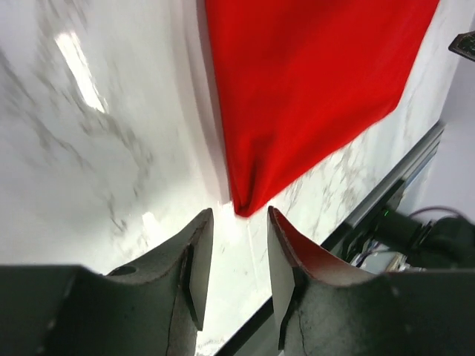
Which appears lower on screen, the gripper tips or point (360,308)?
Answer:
point (360,308)
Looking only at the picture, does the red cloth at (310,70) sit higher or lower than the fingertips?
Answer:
higher
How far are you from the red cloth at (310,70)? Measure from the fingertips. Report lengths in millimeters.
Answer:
93 mm
